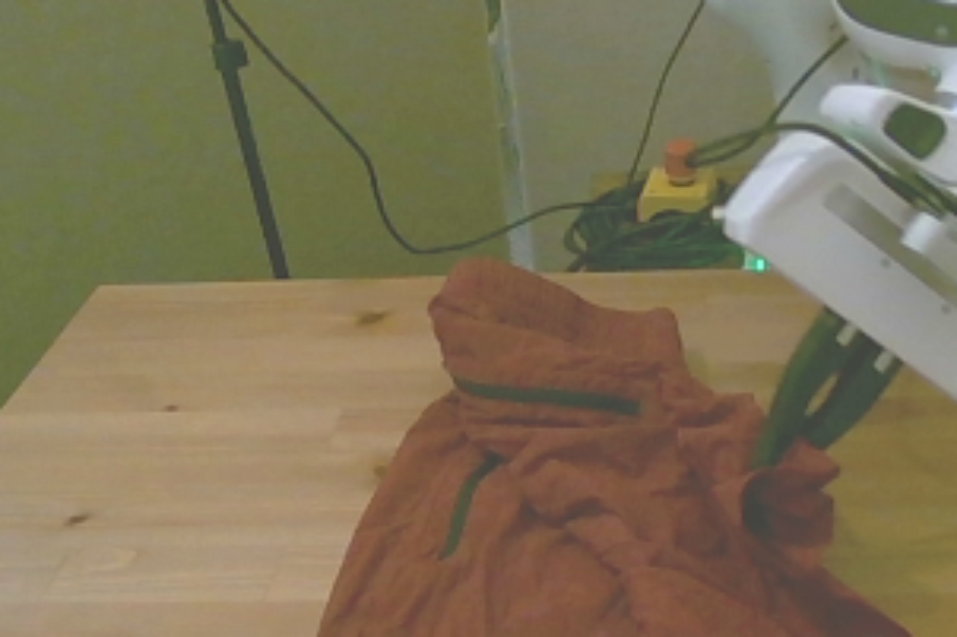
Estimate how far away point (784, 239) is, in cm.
62.1
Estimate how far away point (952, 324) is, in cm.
65.7
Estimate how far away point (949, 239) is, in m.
0.63
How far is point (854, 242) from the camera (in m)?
0.63
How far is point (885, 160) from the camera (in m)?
0.61
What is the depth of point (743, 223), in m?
0.62
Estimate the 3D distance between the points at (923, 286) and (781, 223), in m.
0.09
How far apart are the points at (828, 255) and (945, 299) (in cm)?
7.2
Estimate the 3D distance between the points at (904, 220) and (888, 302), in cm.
4.3
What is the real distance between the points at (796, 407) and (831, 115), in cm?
15.2
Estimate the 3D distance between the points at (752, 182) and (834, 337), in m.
0.09
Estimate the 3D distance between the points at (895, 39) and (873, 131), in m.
0.08
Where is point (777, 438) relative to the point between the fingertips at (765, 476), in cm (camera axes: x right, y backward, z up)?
0.5, 1.5, 2.1
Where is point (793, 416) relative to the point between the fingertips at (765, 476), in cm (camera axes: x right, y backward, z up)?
1.3, 1.7, 3.3
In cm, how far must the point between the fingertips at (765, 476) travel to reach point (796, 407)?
4.5
